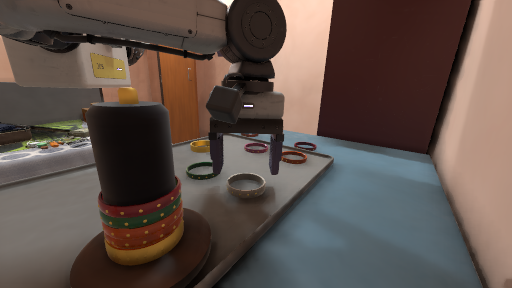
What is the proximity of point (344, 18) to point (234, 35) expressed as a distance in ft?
1.71

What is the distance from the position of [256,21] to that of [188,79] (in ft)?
8.27

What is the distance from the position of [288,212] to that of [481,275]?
18.7cm

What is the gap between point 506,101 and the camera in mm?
212

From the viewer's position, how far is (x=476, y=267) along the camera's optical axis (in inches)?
7.64

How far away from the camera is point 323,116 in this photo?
2.174 feet

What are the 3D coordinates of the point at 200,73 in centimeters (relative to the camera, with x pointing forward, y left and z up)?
(287.2, 81.9, 104.0)

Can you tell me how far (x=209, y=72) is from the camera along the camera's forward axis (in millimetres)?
2757

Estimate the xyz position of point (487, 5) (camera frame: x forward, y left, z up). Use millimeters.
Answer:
(353, -419, 251)

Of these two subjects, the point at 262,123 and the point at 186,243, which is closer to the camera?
the point at 186,243

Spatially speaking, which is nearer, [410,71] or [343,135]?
[410,71]

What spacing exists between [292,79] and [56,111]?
2541mm

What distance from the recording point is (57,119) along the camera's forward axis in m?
2.10

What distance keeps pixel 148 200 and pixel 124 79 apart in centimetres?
83.1

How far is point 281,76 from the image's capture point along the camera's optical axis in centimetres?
212.2

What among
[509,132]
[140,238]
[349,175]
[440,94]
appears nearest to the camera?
[140,238]

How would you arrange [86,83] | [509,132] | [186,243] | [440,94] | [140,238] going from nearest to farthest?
[140,238]
[186,243]
[509,132]
[440,94]
[86,83]

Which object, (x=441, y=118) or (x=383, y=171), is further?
(x=441, y=118)

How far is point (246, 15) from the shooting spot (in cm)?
20.3

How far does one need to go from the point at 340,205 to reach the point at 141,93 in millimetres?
4231

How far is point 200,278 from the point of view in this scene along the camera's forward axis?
0.16 metres

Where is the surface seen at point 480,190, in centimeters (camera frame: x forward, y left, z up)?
(22.2, -25.6, -5.3)

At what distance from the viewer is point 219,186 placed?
0.30m
